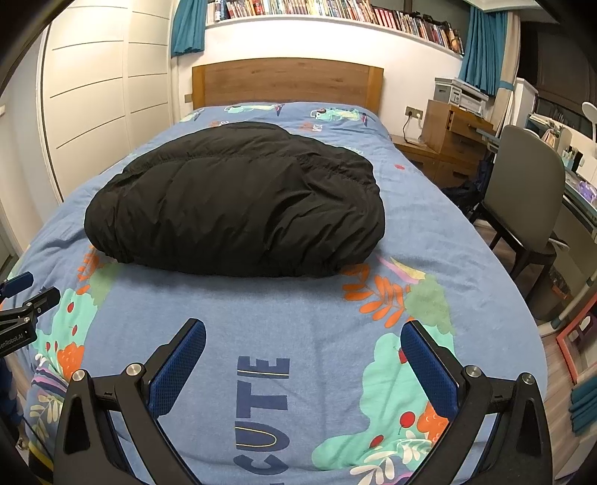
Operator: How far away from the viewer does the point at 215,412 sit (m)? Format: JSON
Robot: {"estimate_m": 0.178}
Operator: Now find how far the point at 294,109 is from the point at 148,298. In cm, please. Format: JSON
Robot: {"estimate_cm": 135.9}
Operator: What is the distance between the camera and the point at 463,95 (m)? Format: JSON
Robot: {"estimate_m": 1.131}
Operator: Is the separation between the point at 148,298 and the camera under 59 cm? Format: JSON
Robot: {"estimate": true}
